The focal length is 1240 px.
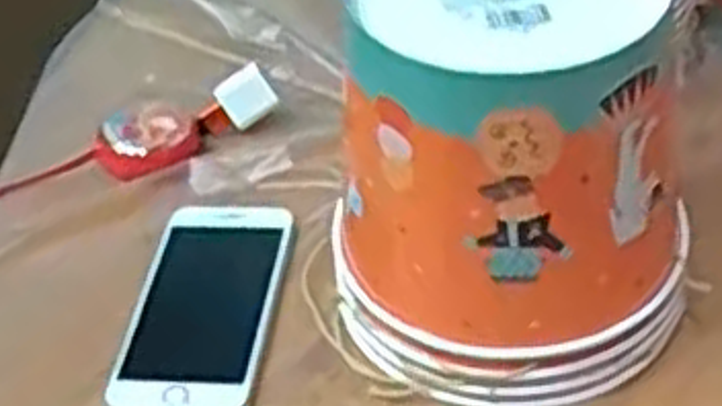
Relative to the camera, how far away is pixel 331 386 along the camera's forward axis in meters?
0.56

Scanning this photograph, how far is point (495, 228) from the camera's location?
48.3 centimetres

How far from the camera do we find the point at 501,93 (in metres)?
0.45

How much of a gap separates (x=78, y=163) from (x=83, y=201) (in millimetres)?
34

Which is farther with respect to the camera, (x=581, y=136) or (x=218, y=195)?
(x=218, y=195)

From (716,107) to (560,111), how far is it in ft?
0.86

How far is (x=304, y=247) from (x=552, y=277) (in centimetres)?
17.1

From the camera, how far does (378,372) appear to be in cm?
56.6

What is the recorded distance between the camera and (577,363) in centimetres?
53.4

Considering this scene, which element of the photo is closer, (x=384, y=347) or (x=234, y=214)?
(x=384, y=347)

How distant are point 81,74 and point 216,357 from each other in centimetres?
26.9

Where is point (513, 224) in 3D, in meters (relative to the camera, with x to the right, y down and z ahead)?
(0.059, 0.008, 0.481)

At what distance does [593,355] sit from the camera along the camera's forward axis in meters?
0.54

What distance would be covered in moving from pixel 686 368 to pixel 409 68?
201mm

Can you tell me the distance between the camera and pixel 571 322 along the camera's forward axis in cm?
51.4

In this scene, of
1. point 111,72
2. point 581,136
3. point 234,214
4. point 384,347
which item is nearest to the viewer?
point 581,136

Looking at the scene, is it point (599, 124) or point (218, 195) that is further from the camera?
point (218, 195)

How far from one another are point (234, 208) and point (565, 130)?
0.769 ft

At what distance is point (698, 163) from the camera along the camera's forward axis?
64.4 cm

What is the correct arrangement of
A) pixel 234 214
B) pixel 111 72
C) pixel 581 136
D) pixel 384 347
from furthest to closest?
pixel 111 72 → pixel 234 214 → pixel 384 347 → pixel 581 136

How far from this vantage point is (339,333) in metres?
0.58

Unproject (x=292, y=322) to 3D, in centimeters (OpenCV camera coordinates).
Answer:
(-3.2, 5.7, 58.8)

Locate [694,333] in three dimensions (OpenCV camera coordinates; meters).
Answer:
(0.154, 0.060, 0.566)
